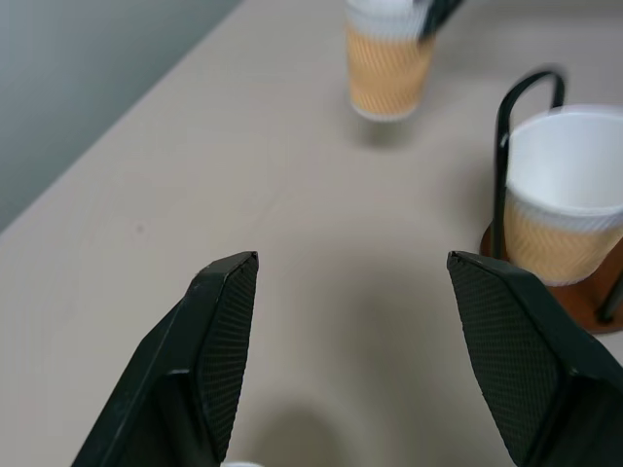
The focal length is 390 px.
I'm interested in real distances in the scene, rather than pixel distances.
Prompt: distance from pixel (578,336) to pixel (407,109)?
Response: roughly 266 mm

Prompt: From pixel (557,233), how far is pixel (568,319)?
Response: roughly 168 mm

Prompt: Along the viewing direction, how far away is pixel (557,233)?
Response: roughly 206 mm

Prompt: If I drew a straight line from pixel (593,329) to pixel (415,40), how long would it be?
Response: roughly 212 mm

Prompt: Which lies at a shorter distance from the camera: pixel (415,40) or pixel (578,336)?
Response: pixel (578,336)

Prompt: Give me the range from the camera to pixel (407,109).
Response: roughly 300 mm

